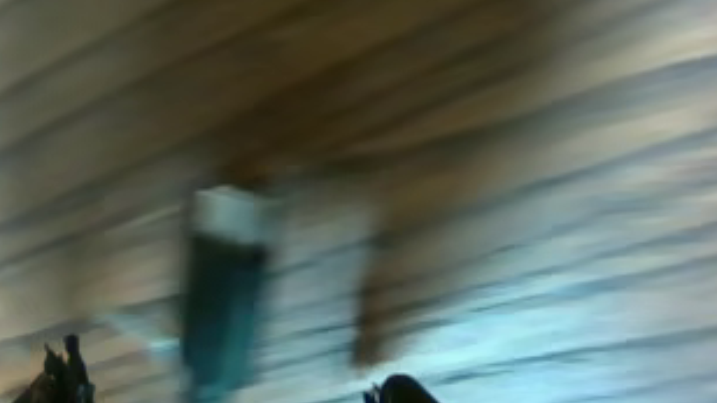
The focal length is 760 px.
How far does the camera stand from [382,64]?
9.0cm

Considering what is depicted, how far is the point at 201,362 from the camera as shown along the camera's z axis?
106mm

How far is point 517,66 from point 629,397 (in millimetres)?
51

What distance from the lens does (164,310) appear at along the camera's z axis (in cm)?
10.5

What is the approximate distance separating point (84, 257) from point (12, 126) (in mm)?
21

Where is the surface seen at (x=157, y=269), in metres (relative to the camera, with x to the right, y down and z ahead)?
(-0.028, 0.009, 0.102)

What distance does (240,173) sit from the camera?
9.6cm

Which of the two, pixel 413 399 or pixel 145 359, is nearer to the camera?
pixel 413 399

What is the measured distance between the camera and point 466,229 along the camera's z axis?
10.0 cm

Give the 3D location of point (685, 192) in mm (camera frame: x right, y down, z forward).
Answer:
(39, -1, 98)

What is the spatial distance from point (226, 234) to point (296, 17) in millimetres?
30

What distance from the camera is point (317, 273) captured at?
0.336 feet

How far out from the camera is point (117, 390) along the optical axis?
0.364ft

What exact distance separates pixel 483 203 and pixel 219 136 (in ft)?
0.112

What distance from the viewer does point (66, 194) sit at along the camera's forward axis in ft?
0.317

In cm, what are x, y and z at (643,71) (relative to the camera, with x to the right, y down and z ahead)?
(3.2, -1.5, 9.1)

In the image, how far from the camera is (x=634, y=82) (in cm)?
9.2

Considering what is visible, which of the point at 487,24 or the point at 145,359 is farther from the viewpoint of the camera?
the point at 145,359

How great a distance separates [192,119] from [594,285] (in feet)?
0.184

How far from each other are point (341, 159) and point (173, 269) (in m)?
0.028
